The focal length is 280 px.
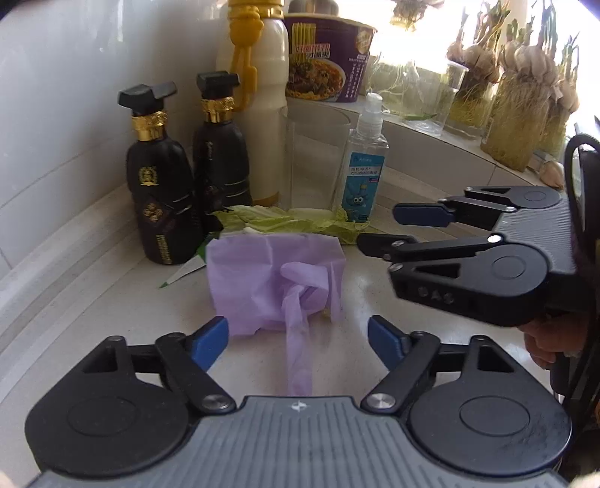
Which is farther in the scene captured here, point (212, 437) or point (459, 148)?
point (459, 148)

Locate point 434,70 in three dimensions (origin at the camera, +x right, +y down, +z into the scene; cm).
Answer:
(13.3, -17.7, 20.3)

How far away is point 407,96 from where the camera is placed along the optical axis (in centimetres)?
23.0

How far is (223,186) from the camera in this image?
19.5cm

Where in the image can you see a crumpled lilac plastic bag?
(276,280)

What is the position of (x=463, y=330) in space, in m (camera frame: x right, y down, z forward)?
(0.125, 0.057, 0.178)

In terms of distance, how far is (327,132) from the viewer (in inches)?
8.09

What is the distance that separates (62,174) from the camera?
136 millimetres

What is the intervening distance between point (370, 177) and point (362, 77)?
121mm

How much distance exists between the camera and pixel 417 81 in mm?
218

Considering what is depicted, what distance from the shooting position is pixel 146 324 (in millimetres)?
164

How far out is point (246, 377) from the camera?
0.479 ft

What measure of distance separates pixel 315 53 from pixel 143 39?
151mm

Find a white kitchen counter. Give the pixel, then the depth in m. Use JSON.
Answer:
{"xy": [113, 323], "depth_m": 0.160}

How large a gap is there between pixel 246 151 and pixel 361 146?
3.43 inches

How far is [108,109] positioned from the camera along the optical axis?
0.148 metres

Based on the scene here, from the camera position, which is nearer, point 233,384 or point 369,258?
point 233,384

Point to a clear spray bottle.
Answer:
[362, 165]

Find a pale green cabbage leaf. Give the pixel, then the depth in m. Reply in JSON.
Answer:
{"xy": [293, 223], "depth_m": 0.217}

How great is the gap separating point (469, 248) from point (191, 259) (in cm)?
18.6

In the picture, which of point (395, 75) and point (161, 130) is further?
point (395, 75)
